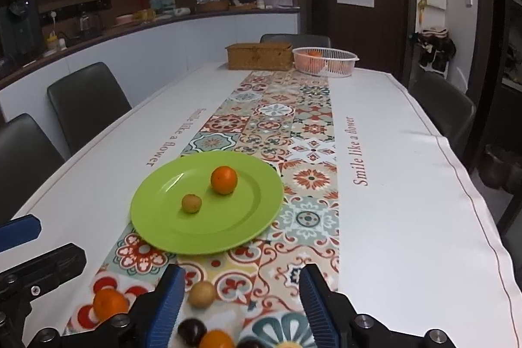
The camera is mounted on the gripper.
> How wide is the orange near x=224, y=178 from the gripper's point of view?
3.9 centimeters
> Of the small brown-yellow fruit near x=203, y=293 and the orange near x=224, y=178, which lies nearer to the camera?
the small brown-yellow fruit
